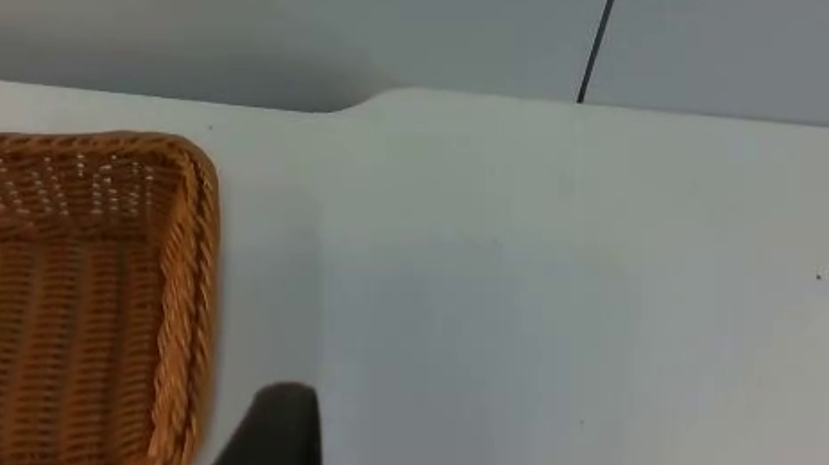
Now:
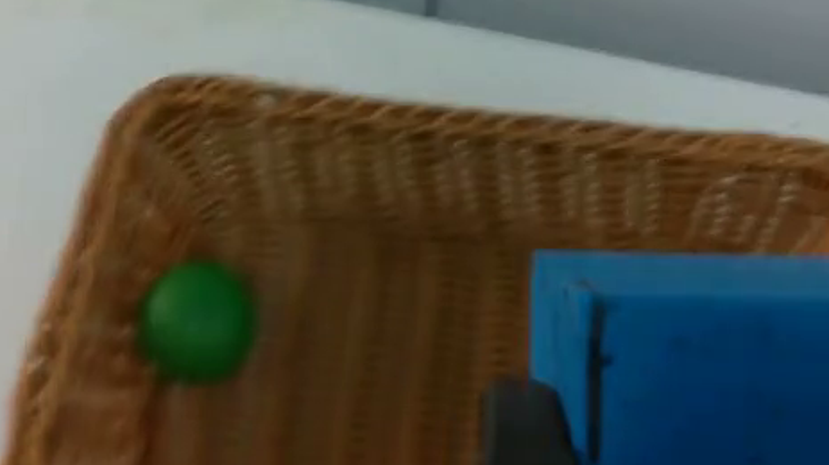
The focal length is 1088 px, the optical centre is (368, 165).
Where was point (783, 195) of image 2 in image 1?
[147, 175]
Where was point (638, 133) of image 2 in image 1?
[30, 139]
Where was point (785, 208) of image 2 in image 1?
[152, 184]
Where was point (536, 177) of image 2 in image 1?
out of view
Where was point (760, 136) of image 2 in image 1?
[123, 133]
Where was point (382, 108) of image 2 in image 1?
out of view
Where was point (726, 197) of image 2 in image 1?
[111, 181]
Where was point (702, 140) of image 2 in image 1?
[78, 139]
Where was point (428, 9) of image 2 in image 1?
out of view
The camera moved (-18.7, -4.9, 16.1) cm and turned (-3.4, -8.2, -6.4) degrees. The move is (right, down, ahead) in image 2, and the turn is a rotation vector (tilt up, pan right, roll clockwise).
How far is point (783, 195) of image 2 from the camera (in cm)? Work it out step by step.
In image 1: (147, 175)
Lens distortion: small
With the camera's turn undone = (147, 175) rotated by (3.4, 8.2, 6.4) degrees = (309, 95)
Disparity in x = 309 − 783 = -474 px
Pixels from centre = 309 − 368 = -59 px
Depth = (focal length × move right − pixels from centre × move ahead) / disparity = (1088 × (-18.7) − (-59) × 16.1) / (-474) = (-20345.6 − (-949.9)) / (-474) = -19395.7 / (-474) = 40.9 cm
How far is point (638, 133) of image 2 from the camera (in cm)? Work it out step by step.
In image 1: (30, 139)
Lens distortion: small
With the camera's turn undone = (30, 139) rotated by (3.4, 8.2, 6.4) degrees = (202, 48)
Disparity in x = 202 − 638 = -436 px
Pixels from centre = 202 − 368 = -166 px
Depth = (focal length × move right − pixels from centre × move ahead) / disparity = (1088 × (-18.7) − (-166) × 16.1) / (-436) = (-20345.6 − (-2672.6)) / (-436) = -17673 / (-436) = 40.5 cm
